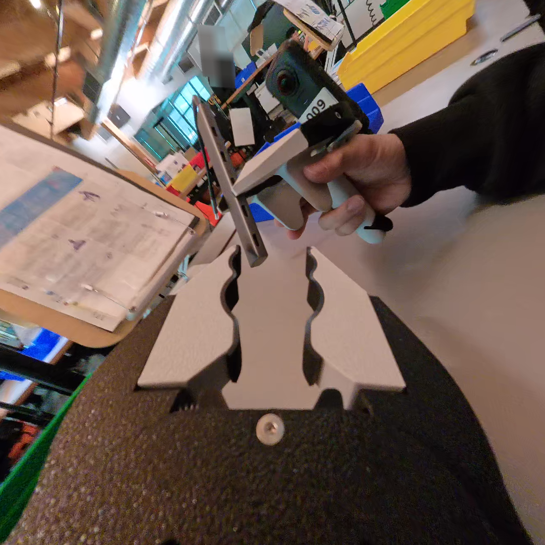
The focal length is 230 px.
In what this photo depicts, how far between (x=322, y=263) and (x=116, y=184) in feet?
1.79

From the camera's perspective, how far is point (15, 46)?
10.162ft

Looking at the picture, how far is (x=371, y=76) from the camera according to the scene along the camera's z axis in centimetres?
62.3

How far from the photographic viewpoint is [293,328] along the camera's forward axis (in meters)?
0.28

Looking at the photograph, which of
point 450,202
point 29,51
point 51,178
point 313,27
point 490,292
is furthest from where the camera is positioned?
point 29,51

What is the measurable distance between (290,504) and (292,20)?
4.282ft

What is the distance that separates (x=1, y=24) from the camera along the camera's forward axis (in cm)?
300.6

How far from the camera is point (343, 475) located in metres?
0.04

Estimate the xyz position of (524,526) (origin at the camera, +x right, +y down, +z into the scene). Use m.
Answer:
(0.123, 0.124, 0.111)

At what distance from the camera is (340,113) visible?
0.17 meters

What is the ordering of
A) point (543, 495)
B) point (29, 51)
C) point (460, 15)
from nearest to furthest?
point (543, 495), point (460, 15), point (29, 51)

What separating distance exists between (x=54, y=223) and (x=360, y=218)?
0.52 m

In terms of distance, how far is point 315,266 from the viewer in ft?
0.38

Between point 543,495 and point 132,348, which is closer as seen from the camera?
point 132,348

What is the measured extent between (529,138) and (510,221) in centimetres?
6.5

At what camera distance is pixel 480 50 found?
0.42 metres

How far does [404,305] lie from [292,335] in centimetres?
12.6

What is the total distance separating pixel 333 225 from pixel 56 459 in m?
0.22

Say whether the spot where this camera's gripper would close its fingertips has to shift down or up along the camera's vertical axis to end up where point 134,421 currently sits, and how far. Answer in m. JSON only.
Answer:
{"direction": "down", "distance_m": 0.050}

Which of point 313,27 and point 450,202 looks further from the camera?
point 313,27

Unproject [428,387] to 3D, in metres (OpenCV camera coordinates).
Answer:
(0.042, 0.031, 0.062)

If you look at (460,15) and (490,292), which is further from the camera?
(460,15)

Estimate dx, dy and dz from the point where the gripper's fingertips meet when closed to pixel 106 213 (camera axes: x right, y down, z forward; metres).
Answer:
(-0.329, -0.101, 0.299)

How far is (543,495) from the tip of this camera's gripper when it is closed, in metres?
0.19

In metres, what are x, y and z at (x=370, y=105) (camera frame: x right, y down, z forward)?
(0.176, -0.300, 0.409)

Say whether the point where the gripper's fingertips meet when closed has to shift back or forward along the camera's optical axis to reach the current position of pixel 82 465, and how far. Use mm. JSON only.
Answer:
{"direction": "back", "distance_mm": 105}

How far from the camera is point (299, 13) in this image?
0.89 m
